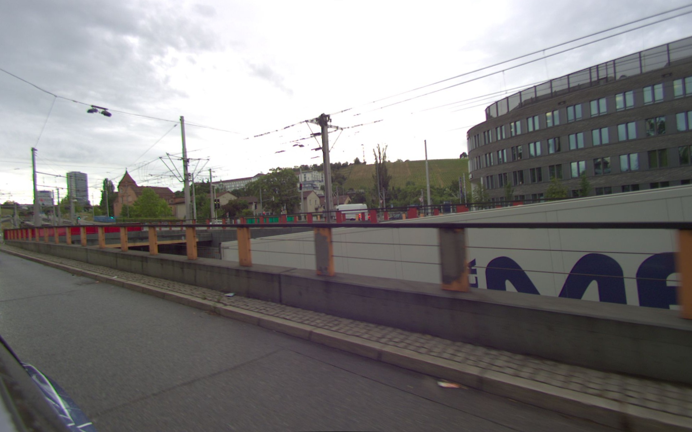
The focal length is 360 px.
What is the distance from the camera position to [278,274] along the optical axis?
8.26 metres

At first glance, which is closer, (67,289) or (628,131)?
(67,289)

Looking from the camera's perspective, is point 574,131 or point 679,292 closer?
point 679,292

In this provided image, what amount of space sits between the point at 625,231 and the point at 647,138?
49.9 meters

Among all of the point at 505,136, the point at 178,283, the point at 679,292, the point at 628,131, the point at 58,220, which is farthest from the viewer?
the point at 58,220

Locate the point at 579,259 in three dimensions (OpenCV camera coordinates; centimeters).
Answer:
(298, 55, 449)

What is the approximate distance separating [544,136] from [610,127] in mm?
7658

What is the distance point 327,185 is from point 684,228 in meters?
20.6

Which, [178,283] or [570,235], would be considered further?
[178,283]

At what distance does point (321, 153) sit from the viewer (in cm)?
2375

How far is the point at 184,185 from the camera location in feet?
121

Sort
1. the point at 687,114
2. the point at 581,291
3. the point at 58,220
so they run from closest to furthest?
the point at 581,291, the point at 687,114, the point at 58,220

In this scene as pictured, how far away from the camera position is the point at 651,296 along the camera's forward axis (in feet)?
13.4

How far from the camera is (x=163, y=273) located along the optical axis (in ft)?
28.4

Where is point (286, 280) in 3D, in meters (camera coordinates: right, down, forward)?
(-1.21, 1.44, 8.08)

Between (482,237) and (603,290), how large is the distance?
1544 millimetres

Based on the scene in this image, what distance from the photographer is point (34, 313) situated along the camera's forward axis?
7.79 m

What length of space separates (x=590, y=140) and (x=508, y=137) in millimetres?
11222

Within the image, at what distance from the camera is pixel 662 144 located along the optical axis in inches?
1593

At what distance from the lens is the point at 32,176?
3810cm

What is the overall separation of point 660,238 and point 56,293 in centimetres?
1347

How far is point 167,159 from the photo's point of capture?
35.1m

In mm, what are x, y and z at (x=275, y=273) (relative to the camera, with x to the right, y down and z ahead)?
(-1523, 1317, 8353)
